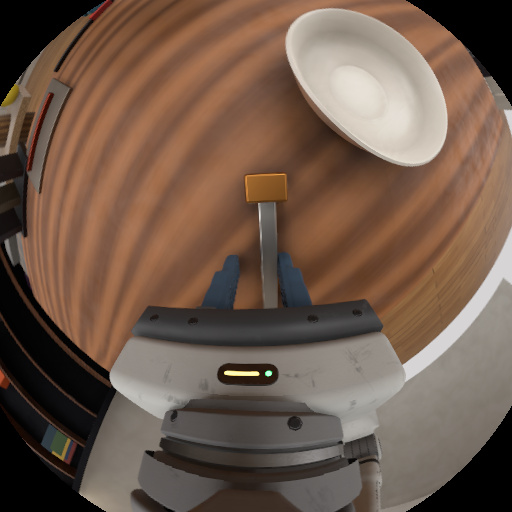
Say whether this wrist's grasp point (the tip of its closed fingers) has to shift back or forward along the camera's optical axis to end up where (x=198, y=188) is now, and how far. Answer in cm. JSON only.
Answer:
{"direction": "back", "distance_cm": 2.8}

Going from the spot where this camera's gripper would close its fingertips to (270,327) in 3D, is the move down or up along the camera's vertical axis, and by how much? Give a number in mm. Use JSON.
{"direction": "down", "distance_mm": 21}

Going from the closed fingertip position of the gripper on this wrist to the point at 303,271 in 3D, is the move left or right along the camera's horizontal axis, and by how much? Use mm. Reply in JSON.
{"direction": "right", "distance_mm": 43}

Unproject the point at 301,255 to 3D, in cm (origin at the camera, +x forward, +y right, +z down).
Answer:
(15.9, 4.1, 0.0)

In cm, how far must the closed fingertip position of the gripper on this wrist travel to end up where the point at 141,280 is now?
14.1

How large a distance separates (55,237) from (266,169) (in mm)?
348

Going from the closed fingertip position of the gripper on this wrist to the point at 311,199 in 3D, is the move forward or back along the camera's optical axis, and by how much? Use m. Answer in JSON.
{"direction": "back", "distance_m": 0.027}

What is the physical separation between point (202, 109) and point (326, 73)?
0.345 ft

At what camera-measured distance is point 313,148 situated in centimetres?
11.8

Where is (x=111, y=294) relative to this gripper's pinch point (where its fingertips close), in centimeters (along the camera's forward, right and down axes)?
(3.4, -21.3, 5.0)

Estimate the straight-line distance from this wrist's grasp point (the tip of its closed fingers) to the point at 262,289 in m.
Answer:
0.03

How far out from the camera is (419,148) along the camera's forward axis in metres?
0.08

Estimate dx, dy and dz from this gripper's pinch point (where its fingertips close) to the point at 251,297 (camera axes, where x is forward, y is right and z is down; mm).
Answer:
(18, -7, 37)

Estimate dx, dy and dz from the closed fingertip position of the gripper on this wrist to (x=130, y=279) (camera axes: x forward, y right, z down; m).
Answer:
(0.018, -0.157, 0.023)

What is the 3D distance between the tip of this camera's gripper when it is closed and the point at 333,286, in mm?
83

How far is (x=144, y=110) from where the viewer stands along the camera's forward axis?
102mm

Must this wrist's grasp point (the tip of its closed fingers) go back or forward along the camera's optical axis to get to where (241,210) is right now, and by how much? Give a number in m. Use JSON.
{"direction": "back", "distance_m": 0.020}

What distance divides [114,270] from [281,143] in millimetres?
234

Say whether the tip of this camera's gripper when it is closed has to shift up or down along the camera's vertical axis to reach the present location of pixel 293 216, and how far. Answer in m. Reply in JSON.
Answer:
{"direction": "up", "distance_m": 0.039}

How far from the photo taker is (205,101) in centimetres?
10.3
